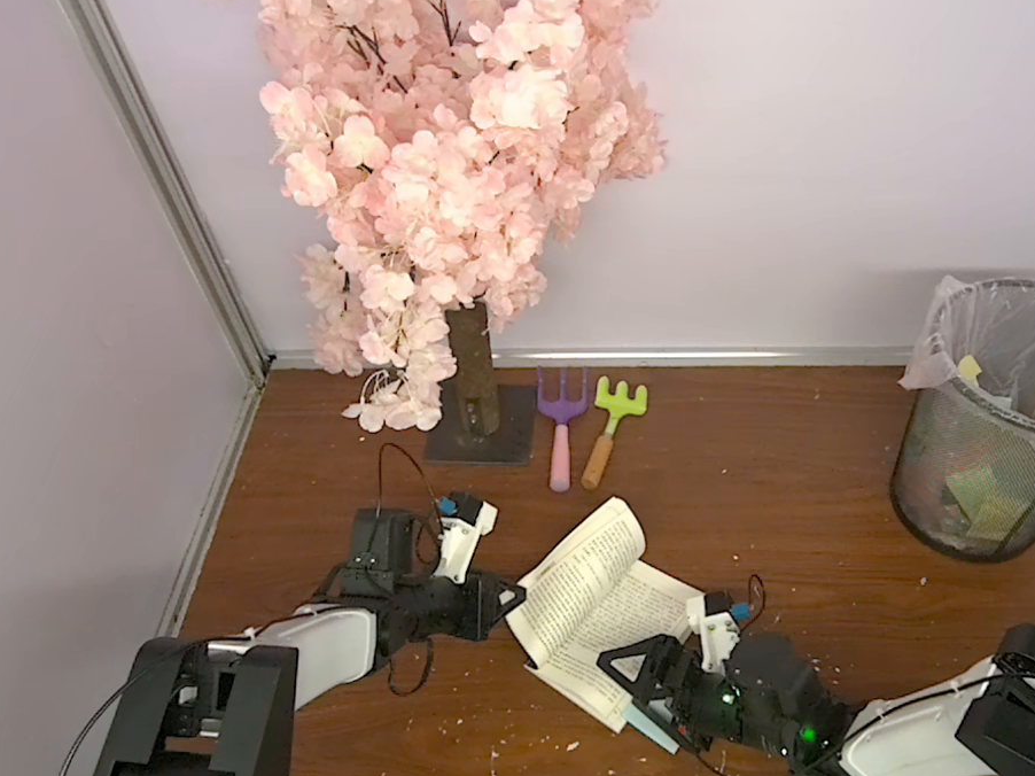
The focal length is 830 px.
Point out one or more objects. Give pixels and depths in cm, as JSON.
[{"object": "black mesh waste bin", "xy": [973, 479], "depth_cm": 94.0}, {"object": "green garden rake toy", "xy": [616, 403], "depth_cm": 117.6}, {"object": "purple garden fork toy", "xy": [561, 411], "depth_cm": 116.9}, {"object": "pink cherry blossom tree", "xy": [435, 125], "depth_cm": 68.8}, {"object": "dark square tree base", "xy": [511, 441], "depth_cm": 114.6}]
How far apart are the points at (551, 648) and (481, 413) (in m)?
0.345
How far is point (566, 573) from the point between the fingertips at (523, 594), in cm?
5.3
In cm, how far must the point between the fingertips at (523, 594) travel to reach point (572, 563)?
6.4
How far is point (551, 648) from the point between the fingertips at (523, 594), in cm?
6.7
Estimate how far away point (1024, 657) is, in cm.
52.1
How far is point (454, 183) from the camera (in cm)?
62.2
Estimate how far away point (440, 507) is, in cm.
84.8
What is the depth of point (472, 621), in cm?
83.3
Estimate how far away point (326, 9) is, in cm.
72.3
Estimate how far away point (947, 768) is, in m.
0.579
